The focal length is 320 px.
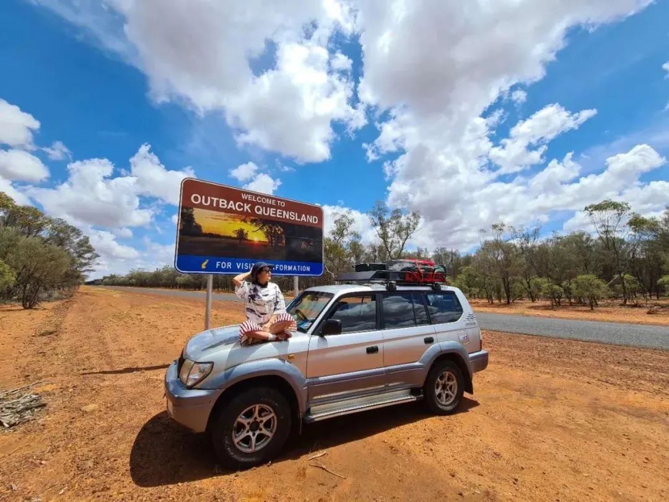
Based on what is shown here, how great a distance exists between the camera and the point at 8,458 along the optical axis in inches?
126

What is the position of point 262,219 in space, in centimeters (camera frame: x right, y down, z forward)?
(-173, -75, 770)

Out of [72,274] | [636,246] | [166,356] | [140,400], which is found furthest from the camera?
[72,274]

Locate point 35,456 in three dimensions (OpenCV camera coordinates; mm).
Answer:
(-3030, 2081, 3254)

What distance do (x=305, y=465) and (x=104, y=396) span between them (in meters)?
3.75

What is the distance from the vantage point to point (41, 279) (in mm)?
22672

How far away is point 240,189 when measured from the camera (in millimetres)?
7371

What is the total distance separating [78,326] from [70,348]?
234 inches

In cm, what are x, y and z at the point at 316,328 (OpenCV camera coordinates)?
(-21, 91, 375)

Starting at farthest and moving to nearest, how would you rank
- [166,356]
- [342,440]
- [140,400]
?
[166,356], [140,400], [342,440]

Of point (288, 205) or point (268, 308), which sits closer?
point (268, 308)

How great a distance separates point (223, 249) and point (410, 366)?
4.80 meters

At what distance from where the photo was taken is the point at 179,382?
3266 millimetres

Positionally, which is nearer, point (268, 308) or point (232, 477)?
point (232, 477)

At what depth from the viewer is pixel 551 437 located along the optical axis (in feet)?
12.3

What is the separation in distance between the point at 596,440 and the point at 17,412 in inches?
284

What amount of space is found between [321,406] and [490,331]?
11.0 metres

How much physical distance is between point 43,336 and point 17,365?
514 cm

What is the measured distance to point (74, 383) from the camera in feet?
18.1

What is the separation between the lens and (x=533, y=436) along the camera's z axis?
3787mm

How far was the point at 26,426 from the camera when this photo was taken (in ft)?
12.8

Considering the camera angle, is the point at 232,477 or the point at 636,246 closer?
the point at 232,477

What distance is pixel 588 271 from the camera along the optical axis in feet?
133
